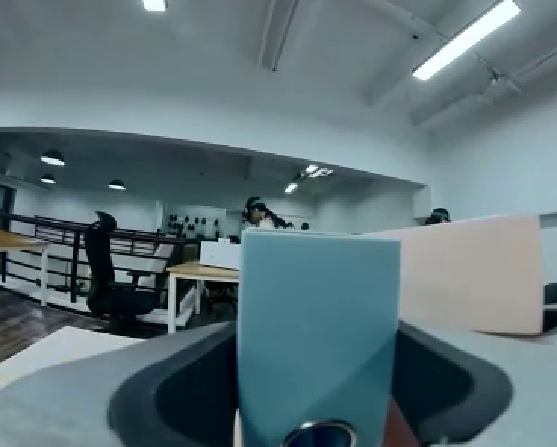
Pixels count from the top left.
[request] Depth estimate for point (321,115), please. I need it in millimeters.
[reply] around 2796 mm
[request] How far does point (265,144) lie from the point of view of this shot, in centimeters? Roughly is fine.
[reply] around 264 cm
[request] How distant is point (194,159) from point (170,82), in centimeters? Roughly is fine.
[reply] around 280 cm
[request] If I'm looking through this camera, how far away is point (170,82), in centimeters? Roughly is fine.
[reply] around 244 cm
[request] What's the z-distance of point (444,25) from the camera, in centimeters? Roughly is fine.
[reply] around 142 cm
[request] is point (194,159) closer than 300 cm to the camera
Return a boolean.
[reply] false
